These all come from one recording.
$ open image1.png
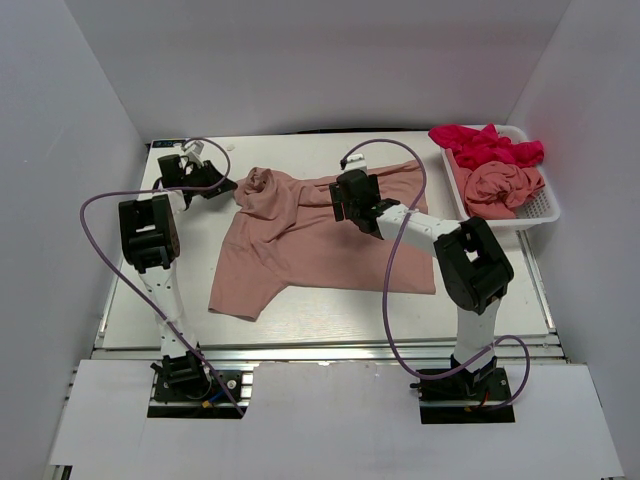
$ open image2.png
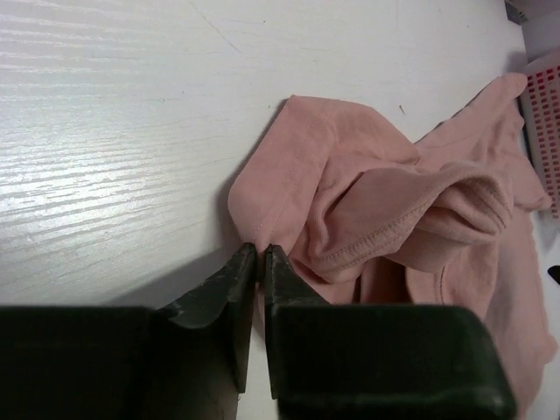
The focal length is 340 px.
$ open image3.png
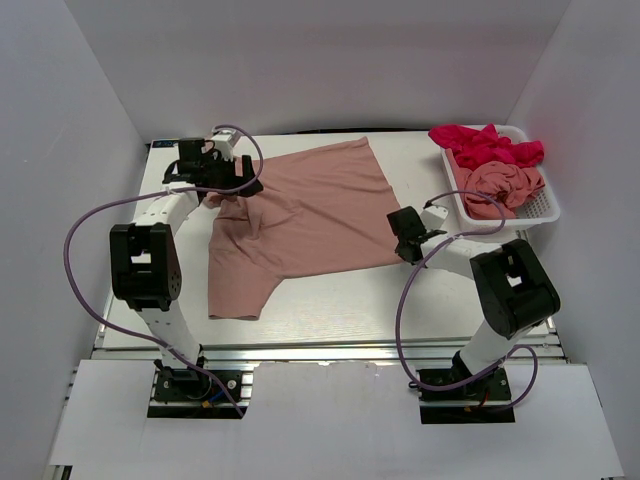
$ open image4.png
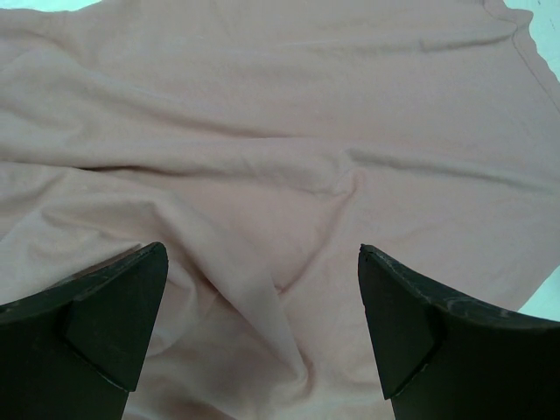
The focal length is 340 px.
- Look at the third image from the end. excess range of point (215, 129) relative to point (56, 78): 4.4 centimetres
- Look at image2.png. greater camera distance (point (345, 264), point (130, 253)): Point (345, 264)
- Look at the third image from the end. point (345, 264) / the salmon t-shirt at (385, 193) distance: 3.9 centimetres
